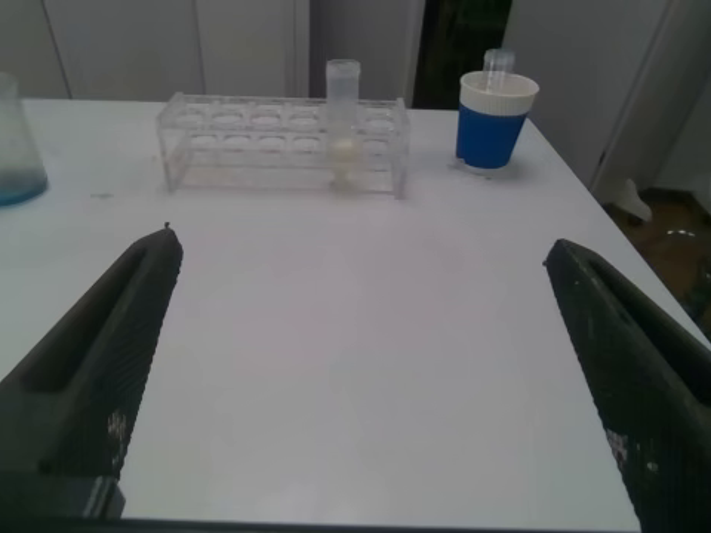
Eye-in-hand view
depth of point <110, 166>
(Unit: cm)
Roughly 51 cm.

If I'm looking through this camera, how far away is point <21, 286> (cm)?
Roughly 35 cm.

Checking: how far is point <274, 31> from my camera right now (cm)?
Roughly 104 cm.

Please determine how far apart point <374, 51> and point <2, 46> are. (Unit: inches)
Roughly 39 in.

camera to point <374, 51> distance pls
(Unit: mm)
Roughly 1211 mm.

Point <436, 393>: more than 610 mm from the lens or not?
No.

